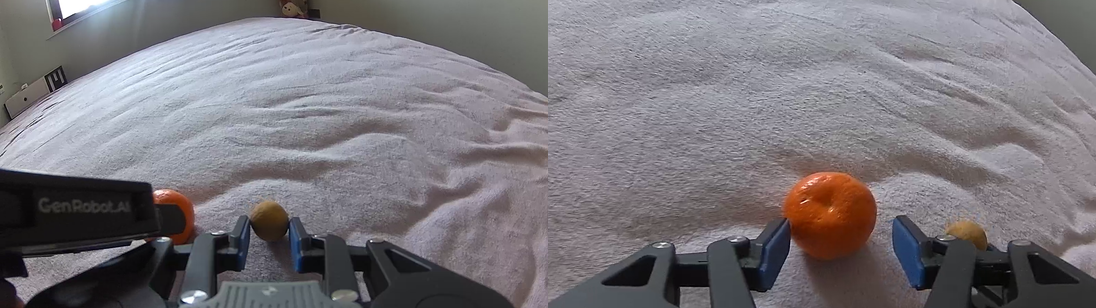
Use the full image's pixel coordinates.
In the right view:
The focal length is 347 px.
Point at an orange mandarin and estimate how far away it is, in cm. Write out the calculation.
Location: (831, 215)
Edges: (816, 173), (846, 256)
Size in pixels = √((846 - 816)² + (256 - 173)²) = 88 px
True size ≈ 4.4 cm
Depth = focal length · true size / size in pixels = 347 · 4.4 / 88 = 17.4 cm
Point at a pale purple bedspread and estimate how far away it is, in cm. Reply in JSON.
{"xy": [746, 41], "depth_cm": 28.2}
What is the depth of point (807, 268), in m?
0.173
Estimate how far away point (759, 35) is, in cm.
29.1
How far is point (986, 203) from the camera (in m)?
0.241
